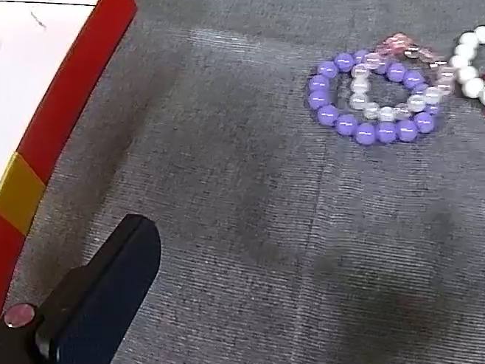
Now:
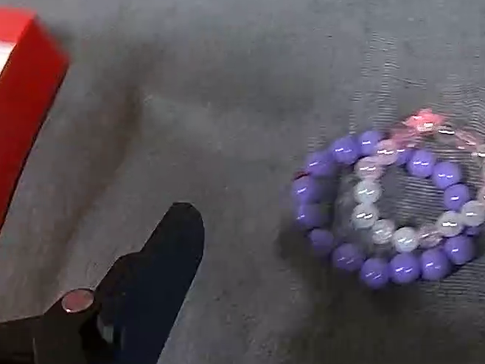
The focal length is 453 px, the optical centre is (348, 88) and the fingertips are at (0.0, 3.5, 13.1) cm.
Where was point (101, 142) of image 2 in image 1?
[163, 60]
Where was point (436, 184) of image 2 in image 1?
[407, 85]
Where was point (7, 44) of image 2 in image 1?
out of view
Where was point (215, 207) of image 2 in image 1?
[250, 102]
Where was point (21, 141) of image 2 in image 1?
[102, 57]
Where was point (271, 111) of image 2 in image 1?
[291, 41]
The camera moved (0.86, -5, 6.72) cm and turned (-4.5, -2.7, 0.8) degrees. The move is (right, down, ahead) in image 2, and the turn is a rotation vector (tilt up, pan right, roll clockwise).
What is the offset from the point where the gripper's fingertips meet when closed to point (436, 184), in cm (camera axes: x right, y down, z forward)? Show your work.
In image 1: (407, 85)
Lens distortion: small
With the camera's turn undone = (407, 85) rotated by (4.5, 2.7, -0.8) degrees = (429, 48)
Parallax in y = 48 − 184 = -136 px
Pixels from centre = 48 − 88 = -40 px
Depth = (focal length × move down − pixels from centre × move ahead) / parallax = (453 × (-5) − (-40) × 6.72) / (-136) = (-2265 − (-268.8)) / (-136) = -1996.2 / (-136) = 14.7 cm
Right of the camera = (x − centre x) × depth / focal length = (436 − 348) × 14.7 / 453 = 2.9 cm
Down from the camera = (y − centre y) × depth / focal length = (184 − 88) × 14.7 / 453 = 3.1 cm
Offset = (right, down, depth) − fingertips = (2.9, 3.1, 14.7) − (0.0, 3.5, 13.1) = (2.9, -0.4, 1.6) cm
Is that point where the fingertips would close? no
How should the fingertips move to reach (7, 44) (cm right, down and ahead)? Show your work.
In image 1: out of view, so can't triangulate
Depth ≈ 15.7 cm
Right of the camera ≈ -15.0 cm
Down from the camera ≈ -1.9 cm
Offset = (right, down, depth) − fingertips = (-15.0, -1.9, 15.7) − (0.0, 3.5, 13.1) = (-15.0, -5.4, 2.6) cm
Is that point where the fingertips would close? no
